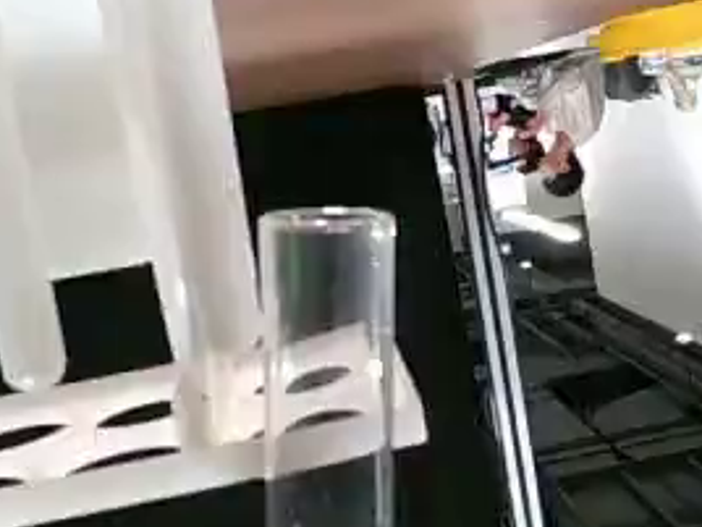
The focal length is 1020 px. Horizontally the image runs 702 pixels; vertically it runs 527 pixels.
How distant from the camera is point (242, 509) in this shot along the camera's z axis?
1.442 metres

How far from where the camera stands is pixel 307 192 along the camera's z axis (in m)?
1.426

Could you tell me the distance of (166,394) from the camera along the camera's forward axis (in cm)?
20.2

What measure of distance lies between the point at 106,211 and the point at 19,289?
0.043 metres

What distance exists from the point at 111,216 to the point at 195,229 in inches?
1.88

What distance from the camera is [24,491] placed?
0.157m

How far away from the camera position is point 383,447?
0.140m

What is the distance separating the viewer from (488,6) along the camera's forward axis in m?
0.512

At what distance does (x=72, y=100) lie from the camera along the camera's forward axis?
18.1 centimetres

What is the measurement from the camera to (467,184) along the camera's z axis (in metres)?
1.394

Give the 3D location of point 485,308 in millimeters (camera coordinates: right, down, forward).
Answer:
(189, 62, 1414)

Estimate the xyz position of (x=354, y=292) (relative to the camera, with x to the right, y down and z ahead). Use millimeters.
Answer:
(1, 4, 137)

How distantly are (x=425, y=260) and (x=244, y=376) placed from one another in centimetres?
130.5

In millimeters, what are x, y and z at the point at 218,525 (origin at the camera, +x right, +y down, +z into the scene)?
(-185, 370, 1440)

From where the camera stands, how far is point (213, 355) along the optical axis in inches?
5.70

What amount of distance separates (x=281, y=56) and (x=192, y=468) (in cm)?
49.7
